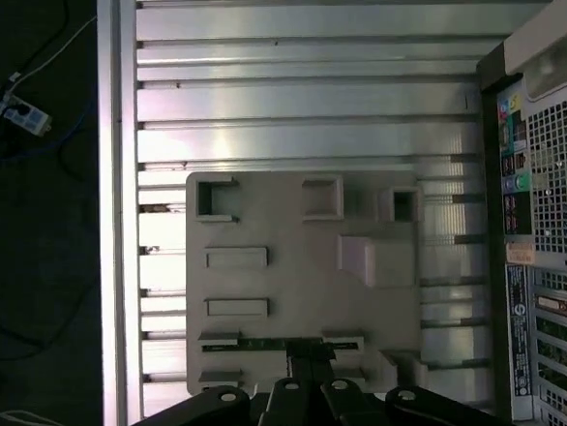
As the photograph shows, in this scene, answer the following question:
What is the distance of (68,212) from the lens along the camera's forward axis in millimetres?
1170

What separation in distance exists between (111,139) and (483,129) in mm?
350

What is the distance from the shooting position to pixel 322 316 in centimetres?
35.4

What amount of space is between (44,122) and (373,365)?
122.9 cm

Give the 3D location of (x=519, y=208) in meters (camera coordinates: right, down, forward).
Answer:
(0.204, -0.004, 0.327)

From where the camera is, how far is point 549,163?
0.291m

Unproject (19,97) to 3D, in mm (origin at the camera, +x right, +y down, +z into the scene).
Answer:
(-816, -358, 1176)

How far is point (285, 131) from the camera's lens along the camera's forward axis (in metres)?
0.368

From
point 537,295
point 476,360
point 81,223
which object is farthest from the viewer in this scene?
point 81,223

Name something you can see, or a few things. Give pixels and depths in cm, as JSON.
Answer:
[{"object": "gray plastic tray", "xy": [296, 285], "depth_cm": 35.5}]

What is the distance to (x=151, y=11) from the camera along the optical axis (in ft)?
1.212

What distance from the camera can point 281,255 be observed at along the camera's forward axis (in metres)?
0.356

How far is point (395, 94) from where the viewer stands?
1.217 ft

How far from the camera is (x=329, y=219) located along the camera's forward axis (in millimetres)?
322

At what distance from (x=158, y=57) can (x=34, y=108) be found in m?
1.037

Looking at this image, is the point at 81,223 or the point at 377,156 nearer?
the point at 377,156

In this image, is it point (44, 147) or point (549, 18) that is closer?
point (549, 18)

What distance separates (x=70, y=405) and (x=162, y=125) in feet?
3.819
